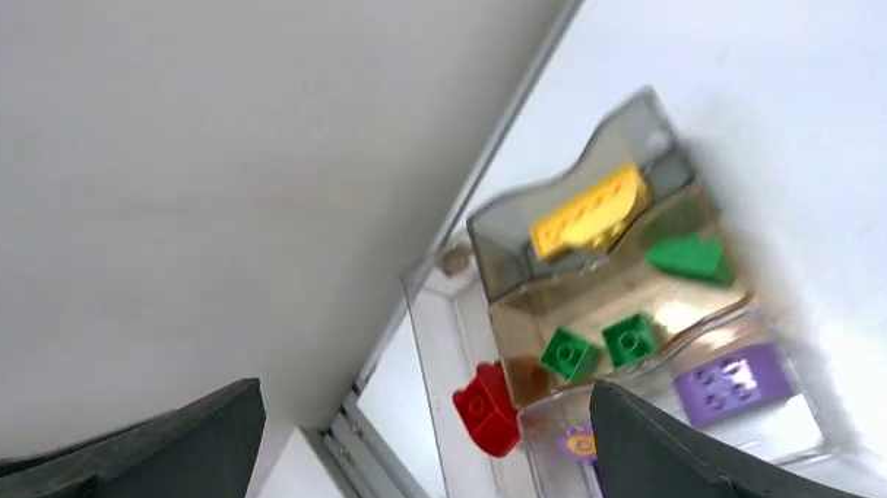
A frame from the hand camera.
> From the camera, which is not to the right of the other, the purple brick located at (744, 380) or the small green brick located at (569, 355)?
the small green brick
> Suppose the small green brick located at (569, 355) stays put and the purple brick located at (744, 380) is blown toward it. Would the purple brick located at (744, 380) drift to the right in the photo?
no
